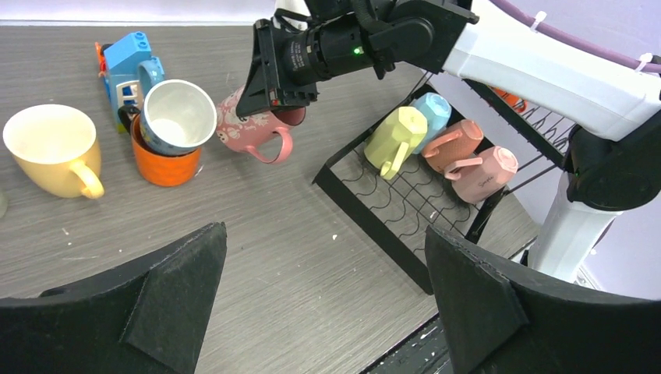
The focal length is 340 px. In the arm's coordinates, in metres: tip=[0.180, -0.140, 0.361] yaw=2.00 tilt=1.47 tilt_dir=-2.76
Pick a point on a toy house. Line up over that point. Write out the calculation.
Toy house: at (120, 54)
Spot straight below the gripper: (220, 346)
Error right in the picture ≈ -0.190 m
Error up in the picture ≈ 0.296 m
Picture right, in the arm's axes = (cos(yaw), sin(yaw)) = (cos(2.00), sin(2.00)) = (-0.416, 0.909)
Picture up, in the arm's axes = (-sin(yaw), cos(yaw)) = (-0.909, -0.416)
Move = error right * picture right + error up * picture up = -0.190 * (-0.416, 0.909) + 0.296 * (-0.909, -0.416) = (-0.190, -0.296) m
Target = tip + move = (0.180, -0.140) + (-0.190, -0.296) = (-0.010, -0.436) m
Distance to move = sqrt((-0.190)^2 + (-0.296)^2) = 0.352 m
Lined up before moving (within 0.02 m)? 0.352 >= 0.02, so no
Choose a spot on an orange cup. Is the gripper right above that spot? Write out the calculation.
Orange cup: at (168, 171)
Spot straight below the gripper: (220, 346)
Error right in the picture ≈ -0.110 m
Error up in the picture ≈ 0.203 m
Picture right, in the arm's axes = (cos(yaw), sin(yaw)) = (cos(2.00), sin(2.00)) = (-0.416, 0.909)
Picture up, in the arm's axes = (-sin(yaw), cos(yaw)) = (-0.909, -0.416)
Move = error right * picture right + error up * picture up = -0.110 * (-0.416, 0.909) + 0.203 * (-0.909, -0.416) = (-0.139, -0.184) m
Target = tip + move = (0.180, -0.140) + (-0.139, -0.184) = (0.041, -0.324) m
Distance to move = sqrt((-0.139)^2 + (-0.184)^2) = 0.231 m
Lined up (within 0.02 m)? 0.231 >= 0.02, so no
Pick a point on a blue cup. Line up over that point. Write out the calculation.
Blue cup: at (178, 117)
Spot straight below the gripper: (220, 346)
Error right in the picture ≈ -0.107 m
Error up in the picture ≈ 0.232 m
Picture right, in the arm's axes = (cos(yaw), sin(yaw)) = (cos(2.00), sin(2.00)) = (-0.416, 0.909)
Picture up, in the arm's axes = (-sin(yaw), cos(yaw)) = (-0.909, -0.416)
Move = error right * picture right + error up * picture up = -0.107 * (-0.416, 0.909) + 0.232 * (-0.909, -0.416) = (-0.166, -0.194) m
Target = tip + move = (0.180, -0.140) + (-0.166, -0.194) = (0.014, -0.334) m
Distance to move = sqrt((-0.166)^2 + (-0.194)^2) = 0.255 m
Lined up before moving (within 0.02 m)? 0.255 >= 0.02, so no
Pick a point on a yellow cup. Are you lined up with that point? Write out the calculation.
Yellow cup: at (49, 132)
Spot straight below the gripper: (220, 346)
Error right in the picture ≈ -0.234 m
Error up in the picture ≈ 0.193 m
Picture right, in the arm's axes = (cos(yaw), sin(yaw)) = (cos(2.00), sin(2.00)) = (-0.416, 0.909)
Picture up, in the arm's axes = (-sin(yaw), cos(yaw)) = (-0.909, -0.416)
Move = error right * picture right + error up * picture up = -0.234 * (-0.416, 0.909) + 0.193 * (-0.909, -0.416) = (-0.078, -0.293) m
Target = tip + move = (0.180, -0.140) + (-0.078, -0.293) = (0.102, -0.433) m
Distance to move = sqrt((-0.078)^2 + (-0.293)^2) = 0.303 m
Lined up (within 0.02 m)? 0.303 >= 0.02, so no
